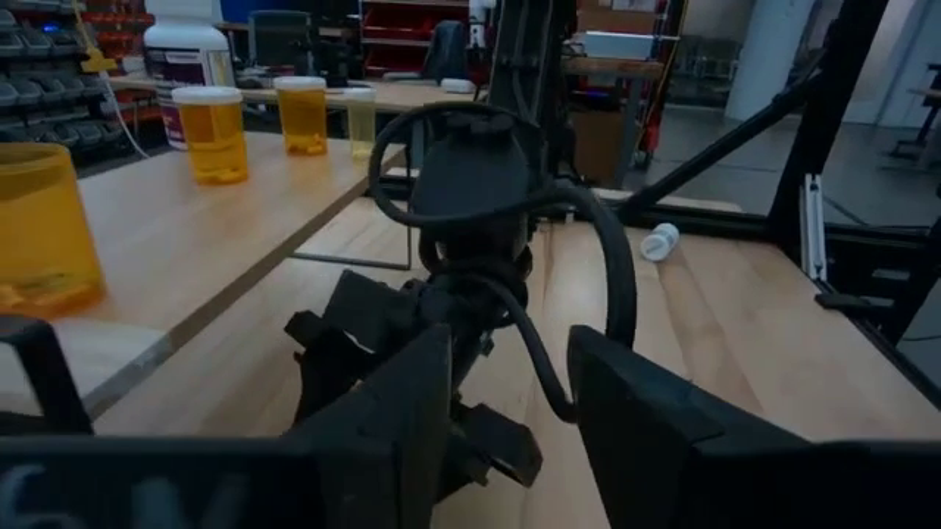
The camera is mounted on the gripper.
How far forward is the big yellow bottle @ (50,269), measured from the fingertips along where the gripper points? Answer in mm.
That'd be 86 mm.
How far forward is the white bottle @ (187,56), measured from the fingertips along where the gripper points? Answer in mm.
That'd be 341 mm.
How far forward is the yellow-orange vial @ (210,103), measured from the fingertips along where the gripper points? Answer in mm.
That'd be 255 mm.
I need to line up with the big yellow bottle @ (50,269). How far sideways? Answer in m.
Probably 0.186 m to the left.
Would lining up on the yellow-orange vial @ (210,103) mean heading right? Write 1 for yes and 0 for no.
0
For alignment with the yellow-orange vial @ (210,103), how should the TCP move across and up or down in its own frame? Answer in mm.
The gripper should go 196 mm to the left and 52 mm up.
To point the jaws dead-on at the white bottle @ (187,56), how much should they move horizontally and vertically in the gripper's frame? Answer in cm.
The in-plane displacement from the gripper axis to the white bottle @ (187,56) amounts to 25.5 cm to the left and 8.9 cm up.
